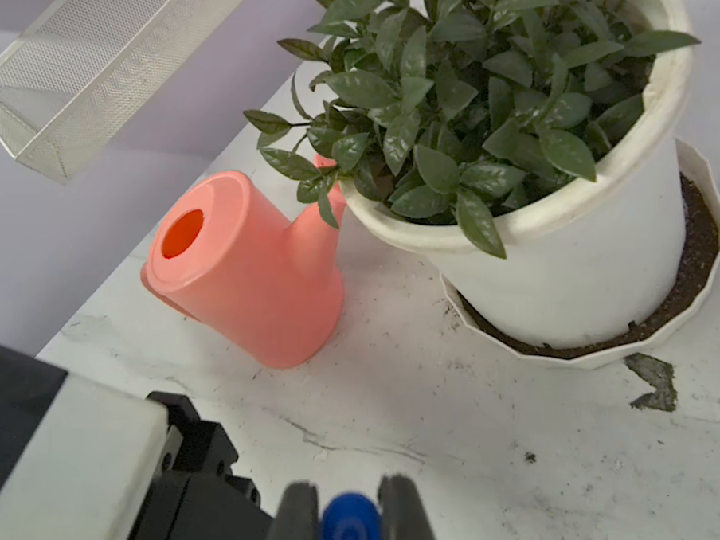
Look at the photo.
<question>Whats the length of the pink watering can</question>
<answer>approximately 0.145 metres</answer>
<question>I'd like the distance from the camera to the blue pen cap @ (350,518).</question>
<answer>approximately 0.083 metres</answer>
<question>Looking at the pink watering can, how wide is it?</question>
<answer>approximately 0.087 metres</answer>
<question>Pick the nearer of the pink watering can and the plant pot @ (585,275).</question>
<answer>the plant pot</answer>
